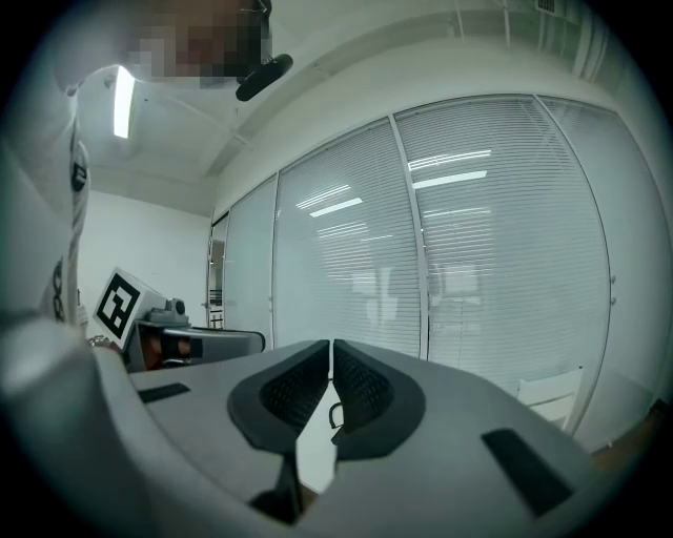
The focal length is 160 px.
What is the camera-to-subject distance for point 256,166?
1659 millimetres

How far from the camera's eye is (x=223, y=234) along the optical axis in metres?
2.179

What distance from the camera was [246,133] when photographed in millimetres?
1877

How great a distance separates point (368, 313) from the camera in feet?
2.700

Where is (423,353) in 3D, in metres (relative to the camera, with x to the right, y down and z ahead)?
(0.391, 0.401, 0.618)

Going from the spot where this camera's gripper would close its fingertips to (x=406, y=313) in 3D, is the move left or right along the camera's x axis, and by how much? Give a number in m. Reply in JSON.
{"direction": "right", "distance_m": 0.344}

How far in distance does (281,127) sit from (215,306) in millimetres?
2915

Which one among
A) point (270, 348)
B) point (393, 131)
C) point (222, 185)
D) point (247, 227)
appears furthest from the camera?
point (222, 185)

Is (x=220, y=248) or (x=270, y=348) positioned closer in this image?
(x=270, y=348)

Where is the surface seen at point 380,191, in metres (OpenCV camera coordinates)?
(0.243, -0.420, 0.836)

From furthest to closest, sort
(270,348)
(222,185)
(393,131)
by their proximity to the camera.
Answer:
1. (222,185)
2. (270,348)
3. (393,131)

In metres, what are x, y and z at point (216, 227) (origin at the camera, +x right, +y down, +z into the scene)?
(-2.207, -0.697, 2.444)

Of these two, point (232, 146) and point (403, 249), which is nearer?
point (403, 249)

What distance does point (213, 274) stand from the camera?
96.38 inches

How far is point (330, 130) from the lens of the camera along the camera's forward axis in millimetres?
1049

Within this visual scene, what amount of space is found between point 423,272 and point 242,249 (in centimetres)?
171.7

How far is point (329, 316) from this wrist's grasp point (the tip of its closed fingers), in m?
0.878

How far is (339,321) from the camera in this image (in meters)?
0.909

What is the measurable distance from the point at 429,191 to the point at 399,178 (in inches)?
7.41

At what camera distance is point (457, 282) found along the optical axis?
603 millimetres

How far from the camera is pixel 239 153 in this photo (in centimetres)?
215.5

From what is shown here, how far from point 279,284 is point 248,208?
1.055m

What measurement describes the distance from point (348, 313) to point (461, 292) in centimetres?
58.2

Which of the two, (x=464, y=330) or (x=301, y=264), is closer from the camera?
(x=464, y=330)

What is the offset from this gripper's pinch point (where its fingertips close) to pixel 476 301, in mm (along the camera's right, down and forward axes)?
(611, 101, 443)

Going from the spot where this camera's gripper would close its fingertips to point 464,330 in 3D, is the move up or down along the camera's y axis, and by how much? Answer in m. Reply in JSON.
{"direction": "down", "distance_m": 0.235}

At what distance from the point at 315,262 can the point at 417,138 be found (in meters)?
0.998
